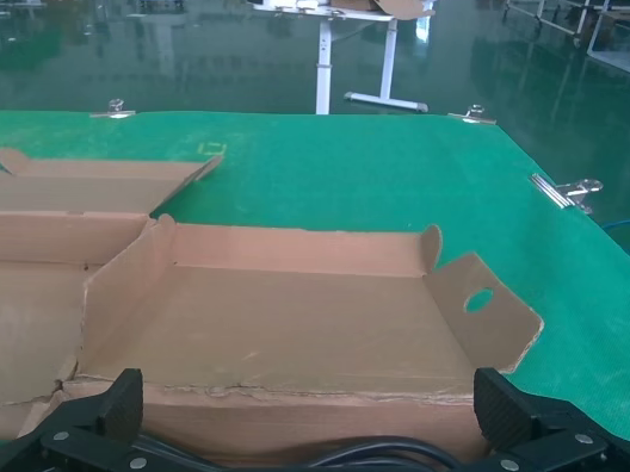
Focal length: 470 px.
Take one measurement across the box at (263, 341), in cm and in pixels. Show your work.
Real size ≈ 25.3 cm
Opposite edges: (83, 335), (526, 352)
Size in pixels = √((526 − 83)² + (352 − 335)²) = 443 px
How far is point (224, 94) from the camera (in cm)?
290.8
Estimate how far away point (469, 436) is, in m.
0.247
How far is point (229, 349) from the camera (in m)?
0.302
